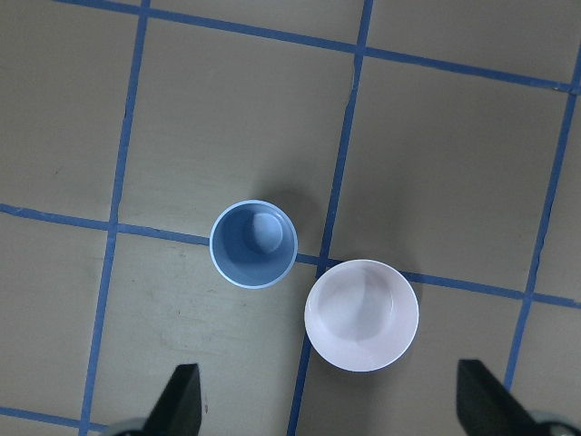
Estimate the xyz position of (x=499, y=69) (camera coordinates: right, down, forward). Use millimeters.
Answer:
(227, -165, 462)

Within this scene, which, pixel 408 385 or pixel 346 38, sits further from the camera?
pixel 408 385

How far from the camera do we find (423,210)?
0.473 metres

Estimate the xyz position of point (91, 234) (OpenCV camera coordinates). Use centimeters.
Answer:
(-22.6, 1.7, 47.3)

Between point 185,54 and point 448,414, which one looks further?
point 448,414

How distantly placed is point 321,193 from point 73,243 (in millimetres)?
285

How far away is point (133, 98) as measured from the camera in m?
0.462

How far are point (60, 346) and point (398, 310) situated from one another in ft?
1.267

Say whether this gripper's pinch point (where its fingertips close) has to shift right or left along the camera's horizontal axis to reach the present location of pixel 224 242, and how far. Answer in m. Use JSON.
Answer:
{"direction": "left", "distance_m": 0.081}

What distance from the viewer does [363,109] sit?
46.4cm

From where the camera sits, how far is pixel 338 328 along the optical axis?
47.9 cm

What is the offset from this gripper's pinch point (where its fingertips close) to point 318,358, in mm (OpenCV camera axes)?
(17, 102, 325)

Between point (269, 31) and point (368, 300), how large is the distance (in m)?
0.316

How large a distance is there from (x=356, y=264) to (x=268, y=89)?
21.4 cm

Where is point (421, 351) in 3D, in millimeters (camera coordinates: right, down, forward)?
(148, 151, 485)

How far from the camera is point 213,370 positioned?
0.485m

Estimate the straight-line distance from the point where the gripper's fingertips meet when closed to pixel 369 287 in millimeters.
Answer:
324

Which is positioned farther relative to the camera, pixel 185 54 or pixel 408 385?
pixel 408 385

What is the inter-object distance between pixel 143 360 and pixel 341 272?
0.816 feet

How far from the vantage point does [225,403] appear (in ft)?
1.602

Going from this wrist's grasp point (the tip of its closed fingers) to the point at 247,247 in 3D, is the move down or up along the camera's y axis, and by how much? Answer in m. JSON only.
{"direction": "up", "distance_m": 0.026}

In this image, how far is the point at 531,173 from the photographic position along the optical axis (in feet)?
1.543

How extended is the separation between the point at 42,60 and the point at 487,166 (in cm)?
50.4

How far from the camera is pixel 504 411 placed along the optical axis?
0.112 meters

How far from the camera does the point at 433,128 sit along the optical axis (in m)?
0.466
